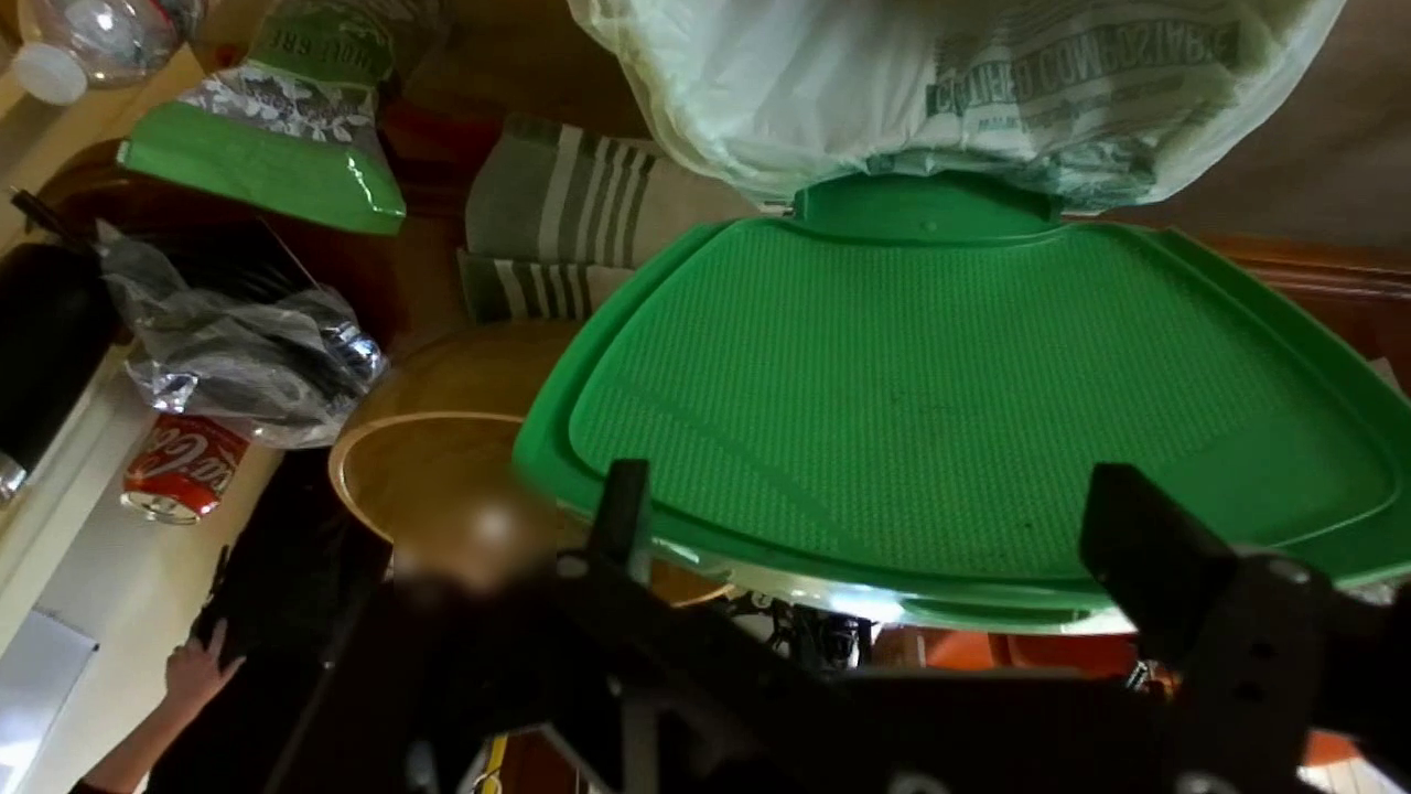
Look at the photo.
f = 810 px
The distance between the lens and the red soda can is 23.1 inches.
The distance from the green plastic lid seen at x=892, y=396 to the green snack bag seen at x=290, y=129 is 13.7 inches.
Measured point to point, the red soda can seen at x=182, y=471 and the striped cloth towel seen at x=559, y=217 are 13.8 inches apart.
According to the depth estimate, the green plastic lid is 11.5 inches from the camera.
